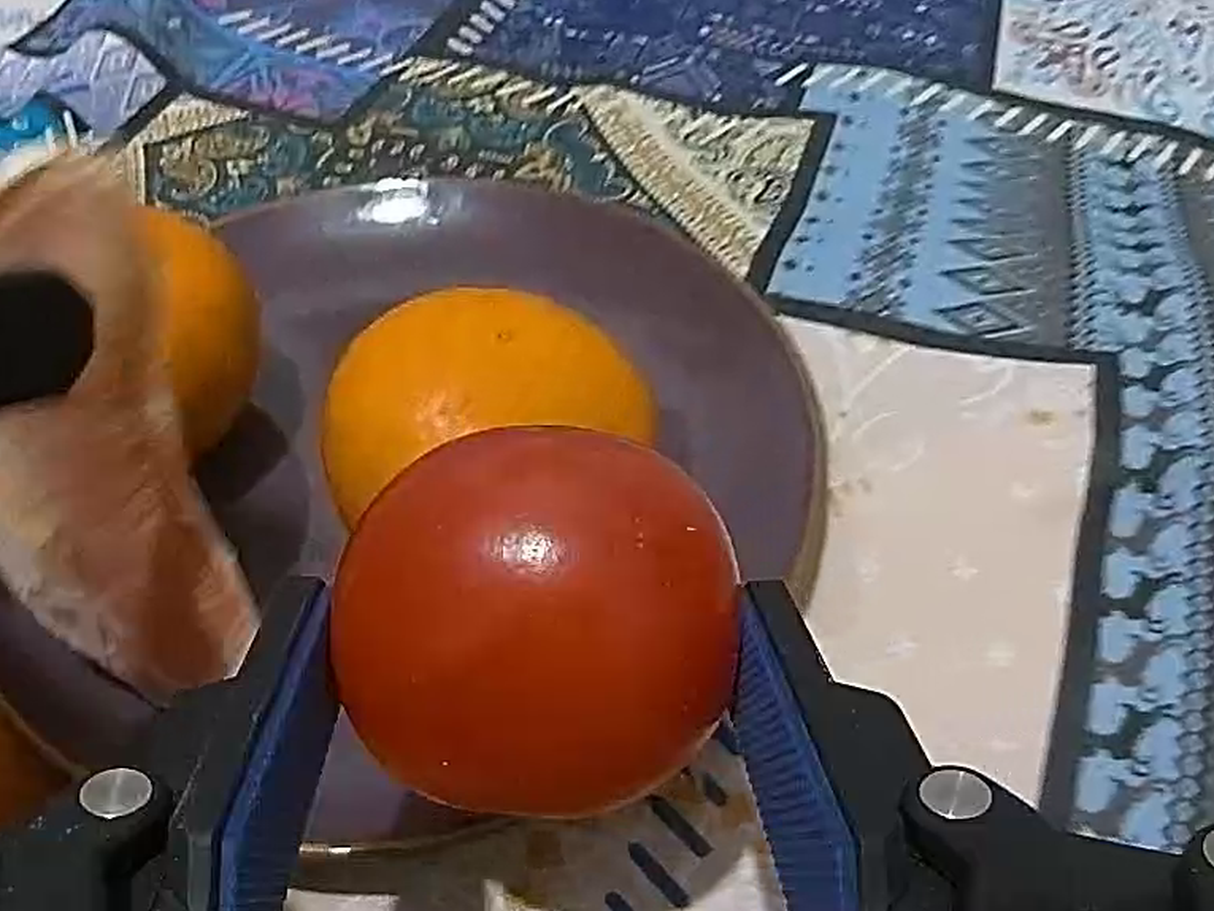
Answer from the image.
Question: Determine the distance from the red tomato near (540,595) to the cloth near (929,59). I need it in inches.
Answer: 11.9 in

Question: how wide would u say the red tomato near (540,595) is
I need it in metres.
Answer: 0.045 m

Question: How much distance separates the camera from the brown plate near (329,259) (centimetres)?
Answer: 26.5 cm

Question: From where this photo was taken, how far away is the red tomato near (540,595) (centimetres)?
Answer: 9.9 cm

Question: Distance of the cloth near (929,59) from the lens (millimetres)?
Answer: 325 mm

